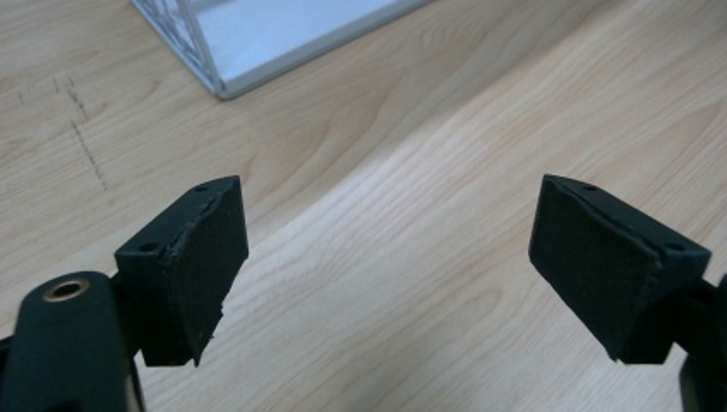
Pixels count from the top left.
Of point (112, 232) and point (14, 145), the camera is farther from point (14, 145).
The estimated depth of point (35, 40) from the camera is 258 mm.
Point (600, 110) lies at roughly 233 mm from the camera.
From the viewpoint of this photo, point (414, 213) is 188 mm away.
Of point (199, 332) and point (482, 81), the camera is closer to point (199, 332).
